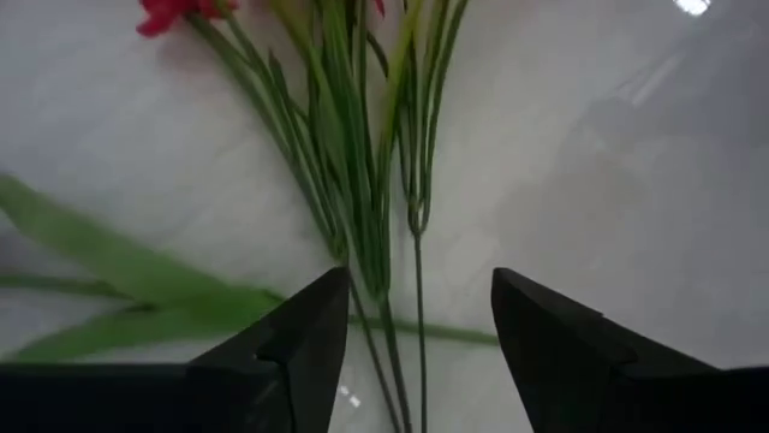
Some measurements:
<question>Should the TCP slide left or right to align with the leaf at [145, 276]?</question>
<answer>Left.</answer>
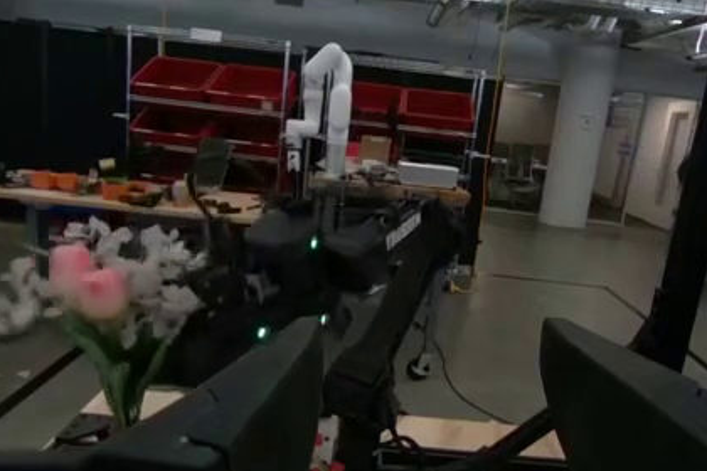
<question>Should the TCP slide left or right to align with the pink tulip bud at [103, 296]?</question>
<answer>Left.</answer>
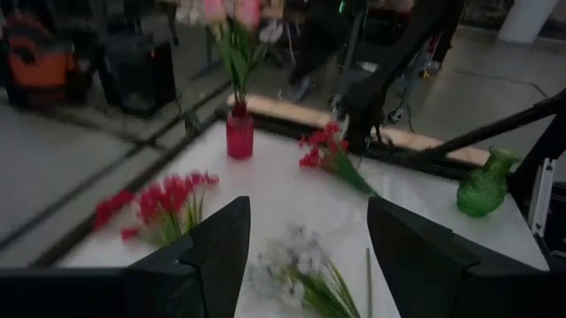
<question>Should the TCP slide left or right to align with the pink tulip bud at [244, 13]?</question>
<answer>Left.</answer>
